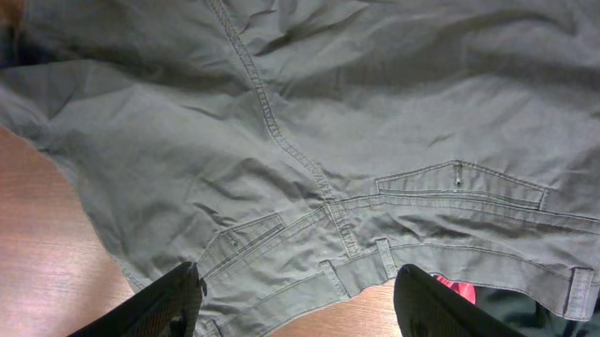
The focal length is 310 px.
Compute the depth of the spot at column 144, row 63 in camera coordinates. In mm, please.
About 328 millimeters from the camera.

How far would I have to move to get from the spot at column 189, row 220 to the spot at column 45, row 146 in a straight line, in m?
Around 0.209 meters.

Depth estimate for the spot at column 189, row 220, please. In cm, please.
The camera is 35.2 centimeters from the spot at column 189, row 220.

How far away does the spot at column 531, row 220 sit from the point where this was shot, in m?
0.255 meters, roughly.

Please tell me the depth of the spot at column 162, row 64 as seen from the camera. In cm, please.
The camera is 32.4 centimeters from the spot at column 162, row 64.

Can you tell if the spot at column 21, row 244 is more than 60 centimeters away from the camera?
Nope.

